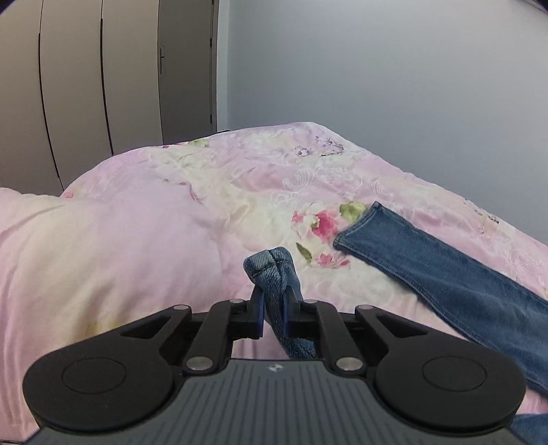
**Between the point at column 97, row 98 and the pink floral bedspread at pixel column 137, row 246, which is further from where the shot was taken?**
the point at column 97, row 98

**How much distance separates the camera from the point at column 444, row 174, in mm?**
1525 mm

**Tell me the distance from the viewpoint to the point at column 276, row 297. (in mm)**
127 mm

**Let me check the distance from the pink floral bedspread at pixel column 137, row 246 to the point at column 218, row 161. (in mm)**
446 mm

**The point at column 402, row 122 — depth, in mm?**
1576 mm

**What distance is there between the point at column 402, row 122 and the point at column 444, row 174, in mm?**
486 mm

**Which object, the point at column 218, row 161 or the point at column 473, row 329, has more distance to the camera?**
the point at column 218, row 161

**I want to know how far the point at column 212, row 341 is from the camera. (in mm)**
71 mm

